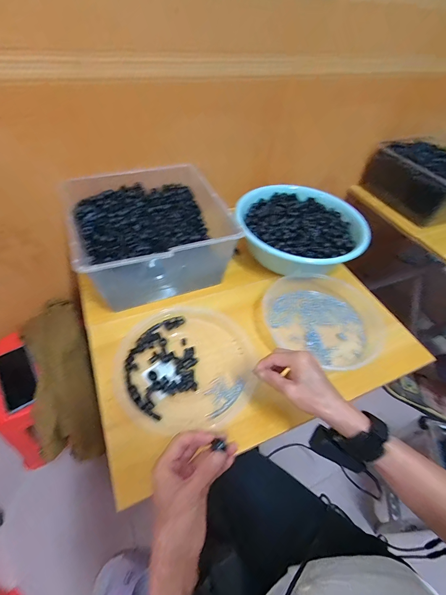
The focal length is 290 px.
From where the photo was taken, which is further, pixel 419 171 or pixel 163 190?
pixel 419 171

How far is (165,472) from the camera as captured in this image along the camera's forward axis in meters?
0.309

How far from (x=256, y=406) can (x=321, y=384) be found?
0.137 metres

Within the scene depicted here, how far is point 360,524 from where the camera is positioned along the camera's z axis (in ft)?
2.505

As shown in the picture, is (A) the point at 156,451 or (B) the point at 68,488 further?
(B) the point at 68,488

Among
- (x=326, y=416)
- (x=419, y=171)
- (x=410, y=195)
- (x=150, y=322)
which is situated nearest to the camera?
(x=326, y=416)

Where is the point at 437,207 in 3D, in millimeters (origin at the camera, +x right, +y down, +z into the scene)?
(656, -275, 878)

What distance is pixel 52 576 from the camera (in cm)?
69.6

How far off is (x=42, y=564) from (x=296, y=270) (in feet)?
3.077

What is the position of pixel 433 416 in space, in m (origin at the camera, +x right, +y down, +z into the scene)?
(0.694, 0.393, 0.946)

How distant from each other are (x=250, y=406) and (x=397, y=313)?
1090 mm

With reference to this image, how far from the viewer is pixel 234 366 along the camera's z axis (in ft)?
1.661

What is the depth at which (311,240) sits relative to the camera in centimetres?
63.5

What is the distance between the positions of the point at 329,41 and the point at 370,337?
96.4 cm

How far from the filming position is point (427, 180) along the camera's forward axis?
2.556 ft

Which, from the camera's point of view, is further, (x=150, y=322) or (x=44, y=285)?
(x=44, y=285)

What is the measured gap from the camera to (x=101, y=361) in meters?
0.483

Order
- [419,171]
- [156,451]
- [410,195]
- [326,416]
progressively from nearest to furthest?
[326,416], [156,451], [419,171], [410,195]

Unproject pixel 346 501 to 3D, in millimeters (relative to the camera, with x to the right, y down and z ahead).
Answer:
(341, 562, 792)

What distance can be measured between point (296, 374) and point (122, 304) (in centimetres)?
36.0

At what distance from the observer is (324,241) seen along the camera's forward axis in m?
0.633

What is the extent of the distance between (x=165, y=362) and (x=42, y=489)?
25.60 inches

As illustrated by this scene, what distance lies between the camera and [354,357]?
0.538 m
